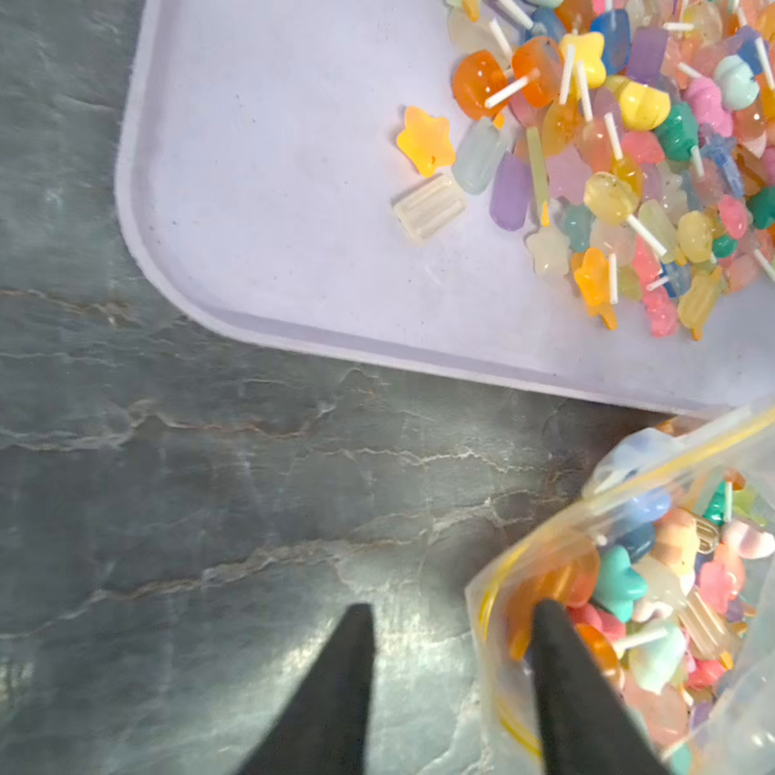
Q: Do we move right or left to line up with the lilac plastic tray at pixel (x=264, y=173)?
A: Should be left.
Q: How much further along its pointing direction must the tool tip go to reach the level of the lilac plastic tray at pixel (x=264, y=173)?
A: 7.8 centimeters in the pointing direction.
